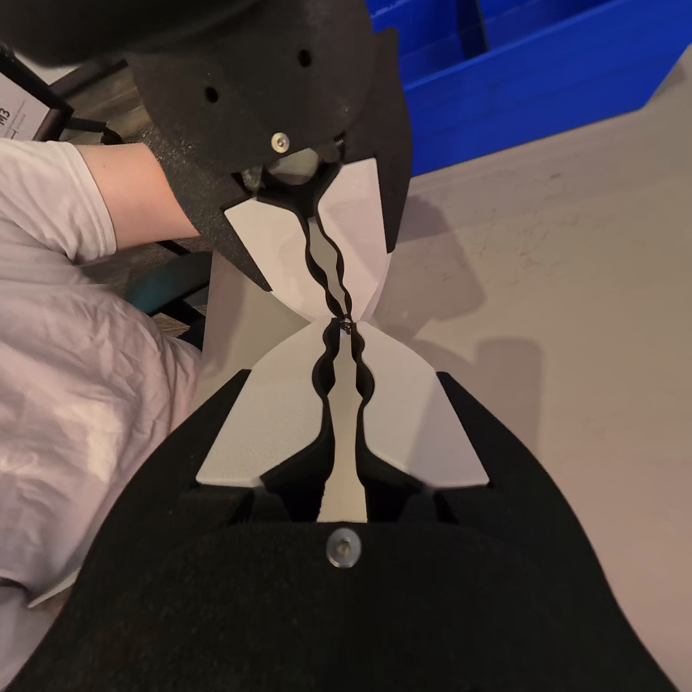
| range to point [303, 373] | 9.2 centimetres |
| Euclidean distance point [364, 24] to point [303, 373] | 10.3 centimetres |
| farther one between point [316, 501] and point [364, 24] | point [316, 501] |
| point [553, 380] depth from viewpoint | 23.2 centimetres |
| point [116, 87] range from camera | 228.4 centimetres |
| depth at point [273, 174] | 12.8 centimetres |
| viewer distance to point [651, 444] | 20.3 centimetres |
